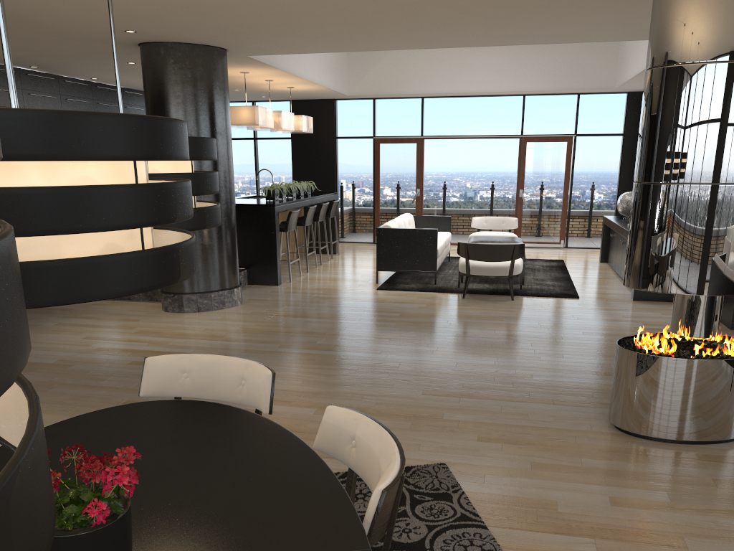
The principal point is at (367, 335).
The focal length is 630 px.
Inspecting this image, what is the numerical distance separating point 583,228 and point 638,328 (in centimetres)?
856

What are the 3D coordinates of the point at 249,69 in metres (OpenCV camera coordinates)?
(-1.51, -3.42, 8.10)

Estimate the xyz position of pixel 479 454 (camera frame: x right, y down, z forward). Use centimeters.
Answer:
(64, 67, 359)

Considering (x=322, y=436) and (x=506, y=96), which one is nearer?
(x=322, y=436)

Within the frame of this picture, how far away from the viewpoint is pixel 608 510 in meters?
3.02

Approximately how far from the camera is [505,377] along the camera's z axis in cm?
485

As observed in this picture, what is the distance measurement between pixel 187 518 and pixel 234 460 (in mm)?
310

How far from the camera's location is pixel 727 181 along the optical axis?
3285 mm

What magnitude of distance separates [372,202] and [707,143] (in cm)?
953

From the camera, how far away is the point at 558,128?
1143 centimetres

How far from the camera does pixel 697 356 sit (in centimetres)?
361

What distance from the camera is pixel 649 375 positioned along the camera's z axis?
12.0 ft

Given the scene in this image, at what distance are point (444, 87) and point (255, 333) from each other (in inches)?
277

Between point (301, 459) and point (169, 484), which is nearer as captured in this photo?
point (169, 484)

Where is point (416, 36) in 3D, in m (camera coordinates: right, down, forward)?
(0.47, -2.84, 6.01)

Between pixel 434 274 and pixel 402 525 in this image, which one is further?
pixel 434 274

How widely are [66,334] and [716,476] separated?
5.54 m

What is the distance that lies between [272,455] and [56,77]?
8.62 metres

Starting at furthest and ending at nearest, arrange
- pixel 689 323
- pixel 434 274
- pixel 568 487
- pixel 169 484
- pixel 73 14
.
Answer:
pixel 434 274, pixel 73 14, pixel 689 323, pixel 568 487, pixel 169 484

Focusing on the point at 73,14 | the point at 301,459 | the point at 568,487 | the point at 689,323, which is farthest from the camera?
the point at 73,14

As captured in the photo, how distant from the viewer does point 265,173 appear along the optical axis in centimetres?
1280

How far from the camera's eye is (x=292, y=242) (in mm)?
10632

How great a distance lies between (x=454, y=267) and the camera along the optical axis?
9.66 m
